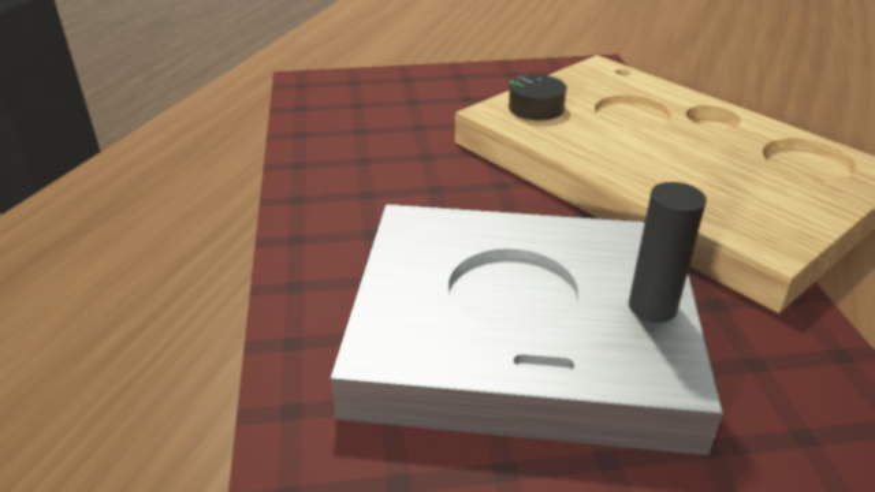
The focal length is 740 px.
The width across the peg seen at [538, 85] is 34 mm.
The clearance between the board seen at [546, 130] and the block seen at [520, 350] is 6 mm.
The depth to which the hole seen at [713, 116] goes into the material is 9 mm.
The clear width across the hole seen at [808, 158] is 47 mm.
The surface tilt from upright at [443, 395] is 0°.
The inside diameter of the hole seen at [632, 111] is 45 mm.
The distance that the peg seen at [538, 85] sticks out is 14 mm.
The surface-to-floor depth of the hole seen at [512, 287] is 5 mm.
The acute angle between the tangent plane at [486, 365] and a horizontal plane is 0°.
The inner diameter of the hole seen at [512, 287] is 54 mm.
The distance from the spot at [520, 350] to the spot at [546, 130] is 182 mm.
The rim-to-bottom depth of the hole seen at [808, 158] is 6 mm.
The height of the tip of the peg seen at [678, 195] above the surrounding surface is 52 mm.
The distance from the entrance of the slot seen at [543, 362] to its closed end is 3 mm.
